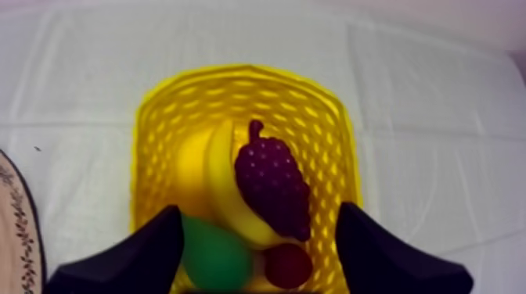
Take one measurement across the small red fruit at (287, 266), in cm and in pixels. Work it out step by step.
Real size ~ 4.4 cm
Opposite edges: (265, 268), (312, 264)
Size in pixels = sqrt((312 - 265)**2 + (268 - 264)**2) = 47 px
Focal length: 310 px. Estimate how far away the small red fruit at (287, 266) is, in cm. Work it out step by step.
Depth = focal length * real size / size in pixels = 310 * 4.4 / 47 = 29.0 cm
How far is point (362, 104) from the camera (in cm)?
38.6
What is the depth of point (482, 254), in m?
0.352
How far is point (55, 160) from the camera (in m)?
0.292
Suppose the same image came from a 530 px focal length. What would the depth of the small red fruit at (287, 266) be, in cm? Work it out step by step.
Depth = focal length * real size / size in pixels = 530 * 4.4 / 47 = 49.6 cm
